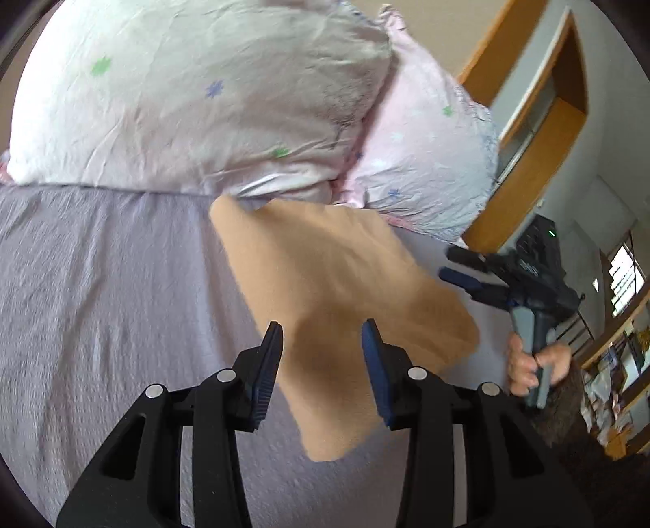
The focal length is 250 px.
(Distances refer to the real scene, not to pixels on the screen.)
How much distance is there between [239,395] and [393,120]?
433 mm

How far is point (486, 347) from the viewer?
34.8 cm

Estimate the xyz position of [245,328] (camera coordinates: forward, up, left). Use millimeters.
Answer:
(183, -49, 60)

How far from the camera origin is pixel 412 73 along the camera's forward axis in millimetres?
333

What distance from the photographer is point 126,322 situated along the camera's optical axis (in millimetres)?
134

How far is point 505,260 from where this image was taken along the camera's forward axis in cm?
20.1

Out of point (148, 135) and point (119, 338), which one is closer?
point (119, 338)

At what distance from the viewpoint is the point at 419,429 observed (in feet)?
0.17

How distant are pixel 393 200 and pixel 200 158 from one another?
338 mm

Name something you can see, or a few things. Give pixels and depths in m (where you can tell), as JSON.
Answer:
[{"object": "pink pillow", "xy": [427, 163], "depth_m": 0.400}, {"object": "white pillow", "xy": [195, 96], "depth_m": 0.182}, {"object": "folded tan garment", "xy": [336, 309], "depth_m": 0.182}, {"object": "bed", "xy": [102, 292]}]

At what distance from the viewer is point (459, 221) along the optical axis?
0.56 m

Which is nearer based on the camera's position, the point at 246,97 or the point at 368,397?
the point at 368,397

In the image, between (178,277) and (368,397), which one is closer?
(368,397)

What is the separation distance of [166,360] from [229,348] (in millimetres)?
48

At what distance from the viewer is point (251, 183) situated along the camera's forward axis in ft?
0.97

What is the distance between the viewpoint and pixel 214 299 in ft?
0.61

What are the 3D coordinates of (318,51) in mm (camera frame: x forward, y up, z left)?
(218, 252, 6)

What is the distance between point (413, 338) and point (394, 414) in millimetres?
153
